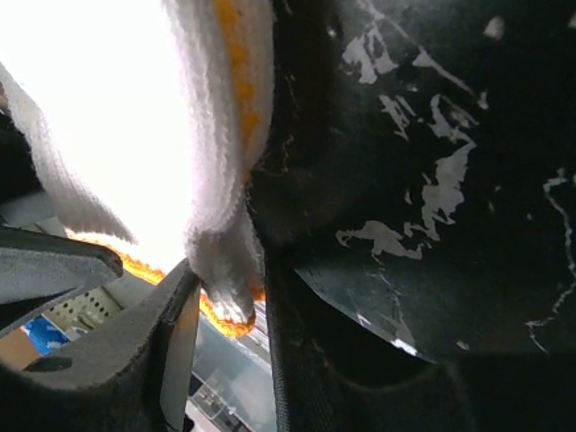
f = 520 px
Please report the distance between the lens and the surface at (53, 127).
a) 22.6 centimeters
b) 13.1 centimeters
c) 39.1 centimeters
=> b)
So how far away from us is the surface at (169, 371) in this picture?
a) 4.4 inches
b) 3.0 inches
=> b)
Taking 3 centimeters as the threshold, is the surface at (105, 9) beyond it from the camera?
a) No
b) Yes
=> b)
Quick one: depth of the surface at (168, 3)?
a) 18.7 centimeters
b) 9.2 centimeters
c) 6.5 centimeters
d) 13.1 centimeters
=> c)
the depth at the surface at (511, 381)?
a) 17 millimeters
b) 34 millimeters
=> b)
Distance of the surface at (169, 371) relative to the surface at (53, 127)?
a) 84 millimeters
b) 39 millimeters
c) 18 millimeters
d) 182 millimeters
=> a)
